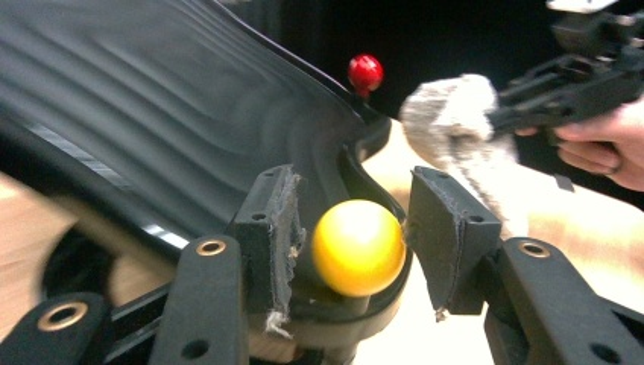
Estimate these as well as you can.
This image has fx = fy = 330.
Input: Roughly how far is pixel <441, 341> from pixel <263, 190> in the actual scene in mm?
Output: 209
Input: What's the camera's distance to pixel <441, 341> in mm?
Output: 235
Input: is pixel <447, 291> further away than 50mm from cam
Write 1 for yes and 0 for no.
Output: 1
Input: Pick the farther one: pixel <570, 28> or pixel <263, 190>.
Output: pixel <570, 28>
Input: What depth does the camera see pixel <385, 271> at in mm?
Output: 100
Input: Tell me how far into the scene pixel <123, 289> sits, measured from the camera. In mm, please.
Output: 242
